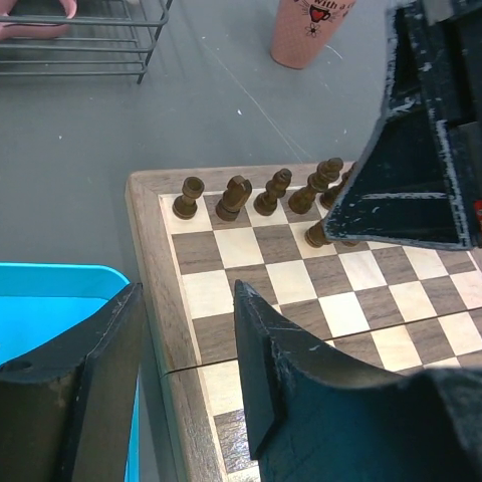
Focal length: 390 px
Query: In the frame, is the dark pawn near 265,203 left or right of the gripper jaws?
Result: Right
Query: would moving the board near 404,308 left put more distance between it and the gripper? (Y/N)
Result: N
Query: If the board near 404,308 were slid to the dark pawn, which way would it move in the image, down or up?
Result: Up
Query: Can you tell me whether moving the gripper 7 cm forward would bring its fingertips beyond the dark pawn? (Y/N)
Result: N
